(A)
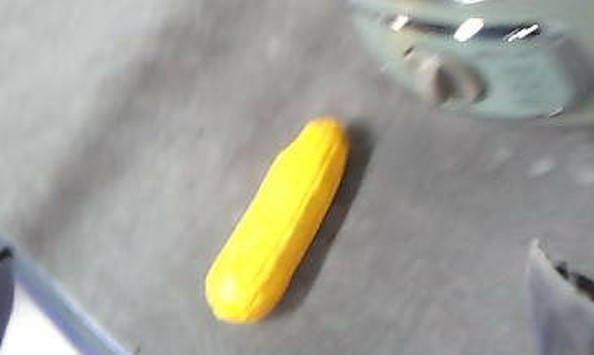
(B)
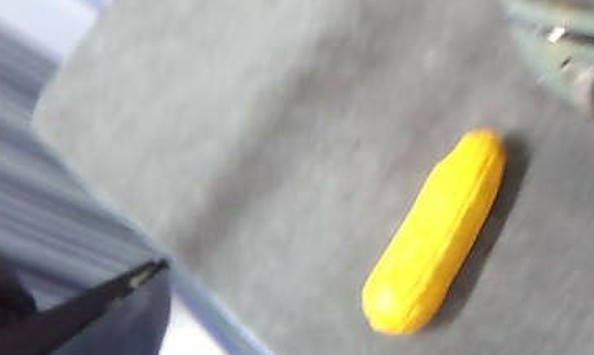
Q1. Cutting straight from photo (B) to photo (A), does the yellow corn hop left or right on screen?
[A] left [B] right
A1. [A]

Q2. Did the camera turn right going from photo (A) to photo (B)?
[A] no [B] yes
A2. [A]

